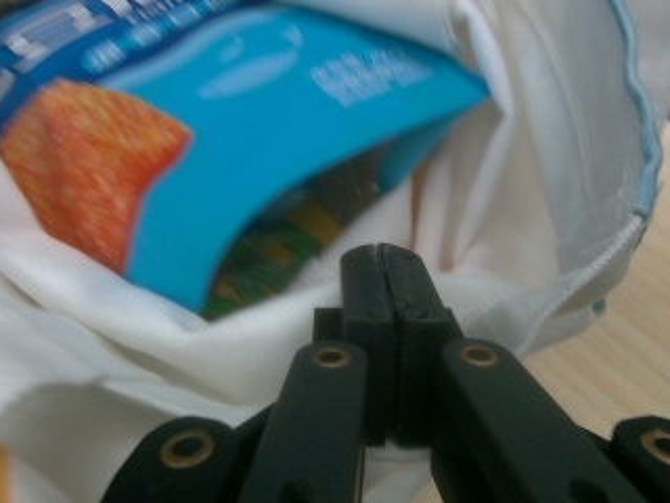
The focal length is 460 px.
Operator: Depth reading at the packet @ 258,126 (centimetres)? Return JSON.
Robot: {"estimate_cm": 12}
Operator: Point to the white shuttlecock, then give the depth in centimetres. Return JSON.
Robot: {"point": null, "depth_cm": null}
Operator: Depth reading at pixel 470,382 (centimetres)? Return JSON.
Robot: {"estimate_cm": 6}
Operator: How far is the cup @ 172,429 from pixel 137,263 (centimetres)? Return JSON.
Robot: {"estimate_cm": null}
